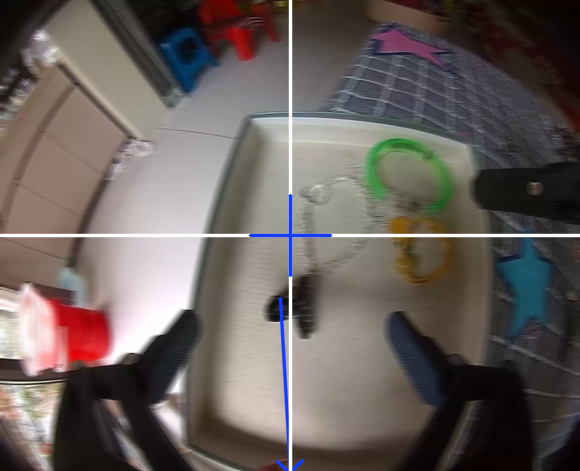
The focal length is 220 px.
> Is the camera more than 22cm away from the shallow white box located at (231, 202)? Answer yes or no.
No.
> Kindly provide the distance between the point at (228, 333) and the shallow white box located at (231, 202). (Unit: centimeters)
10.1
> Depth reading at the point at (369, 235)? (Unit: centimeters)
15.8
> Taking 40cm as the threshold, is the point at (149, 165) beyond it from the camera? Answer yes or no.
Yes.
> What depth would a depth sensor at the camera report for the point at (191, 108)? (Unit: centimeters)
102.5
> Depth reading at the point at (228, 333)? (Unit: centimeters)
15.7
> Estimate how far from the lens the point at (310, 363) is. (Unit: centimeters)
14.2
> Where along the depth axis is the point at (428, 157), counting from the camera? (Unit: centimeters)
16.1
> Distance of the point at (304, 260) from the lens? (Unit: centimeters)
16.0
